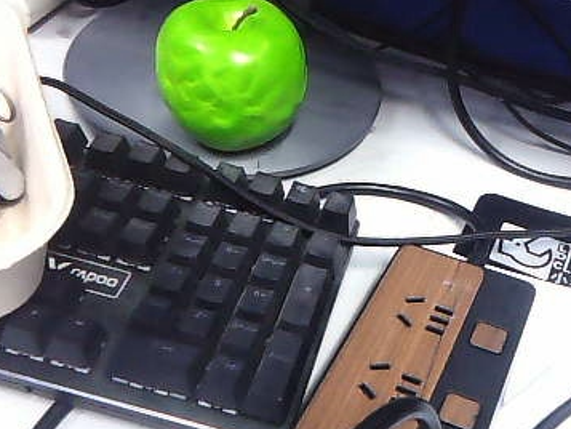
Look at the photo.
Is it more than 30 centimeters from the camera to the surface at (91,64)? yes
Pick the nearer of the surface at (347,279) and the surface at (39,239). It's the surface at (39,239).
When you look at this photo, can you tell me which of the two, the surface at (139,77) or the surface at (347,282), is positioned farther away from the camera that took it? Farther: the surface at (139,77)
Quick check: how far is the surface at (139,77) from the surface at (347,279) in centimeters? About 19.5 centimeters, straight-line.
